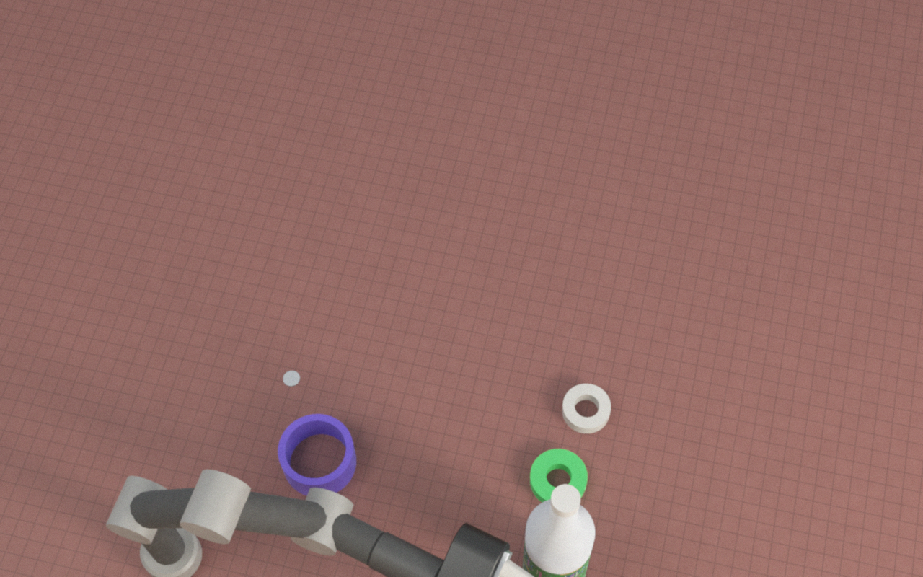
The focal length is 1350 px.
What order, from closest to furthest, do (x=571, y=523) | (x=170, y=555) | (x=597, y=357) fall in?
(x=571, y=523), (x=170, y=555), (x=597, y=357)

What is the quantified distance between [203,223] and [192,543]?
0.469 meters

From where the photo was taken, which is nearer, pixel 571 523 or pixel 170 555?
pixel 571 523

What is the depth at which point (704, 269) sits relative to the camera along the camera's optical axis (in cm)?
183.5

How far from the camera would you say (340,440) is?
1726 millimetres

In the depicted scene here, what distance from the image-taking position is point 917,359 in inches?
69.66

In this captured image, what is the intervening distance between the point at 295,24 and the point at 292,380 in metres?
0.584

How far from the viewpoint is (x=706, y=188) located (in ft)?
6.210

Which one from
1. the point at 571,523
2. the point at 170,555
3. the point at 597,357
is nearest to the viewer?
the point at 571,523

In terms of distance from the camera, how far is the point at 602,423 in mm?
1716

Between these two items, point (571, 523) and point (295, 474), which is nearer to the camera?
point (571, 523)

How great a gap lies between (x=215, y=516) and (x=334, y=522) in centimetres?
17.9

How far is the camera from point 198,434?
1738mm

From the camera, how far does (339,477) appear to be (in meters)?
1.665

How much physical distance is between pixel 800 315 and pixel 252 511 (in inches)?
31.91

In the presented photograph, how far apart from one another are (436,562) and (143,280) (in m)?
0.640

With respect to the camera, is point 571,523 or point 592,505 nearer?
point 571,523

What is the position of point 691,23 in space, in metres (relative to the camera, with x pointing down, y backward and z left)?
(-0.398, -2.024, -0.345)

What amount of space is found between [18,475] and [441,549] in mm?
549

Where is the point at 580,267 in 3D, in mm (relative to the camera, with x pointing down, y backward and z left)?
(-28, -1839, -163)

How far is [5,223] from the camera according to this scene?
1.886 meters

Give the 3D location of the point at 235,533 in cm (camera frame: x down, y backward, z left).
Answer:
(30.5, -167.8, 28.1)

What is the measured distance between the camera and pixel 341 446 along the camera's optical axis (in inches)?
68.02
